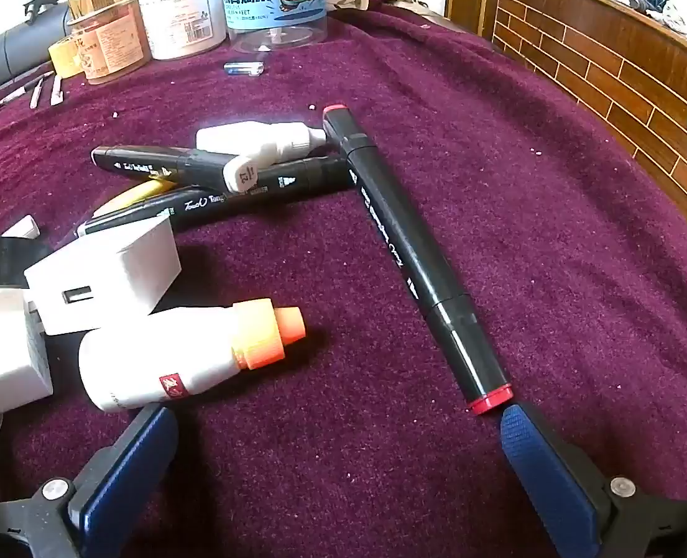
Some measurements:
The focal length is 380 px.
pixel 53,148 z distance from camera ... 224 mm
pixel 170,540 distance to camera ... 84 mm
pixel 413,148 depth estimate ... 197 mm
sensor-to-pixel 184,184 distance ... 155 mm
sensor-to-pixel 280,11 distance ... 273 mm
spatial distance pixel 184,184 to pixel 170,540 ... 139 mm
